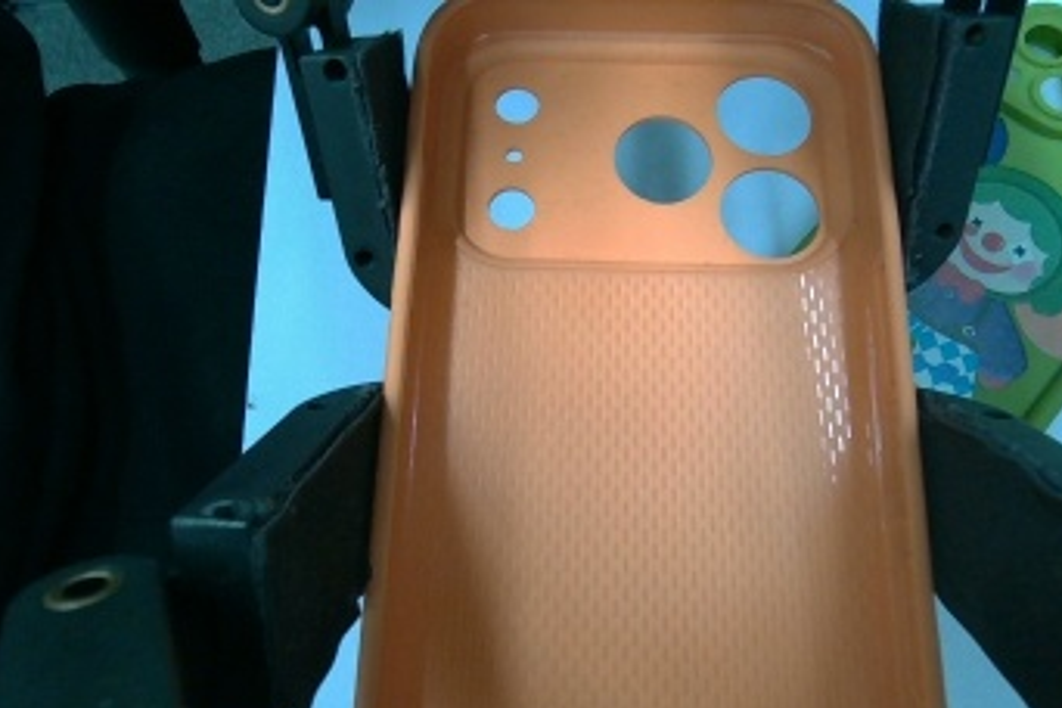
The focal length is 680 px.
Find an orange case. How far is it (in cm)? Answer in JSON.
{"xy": [653, 554], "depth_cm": 8.6}
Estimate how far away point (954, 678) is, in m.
0.15
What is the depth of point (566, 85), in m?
0.11
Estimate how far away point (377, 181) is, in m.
0.10
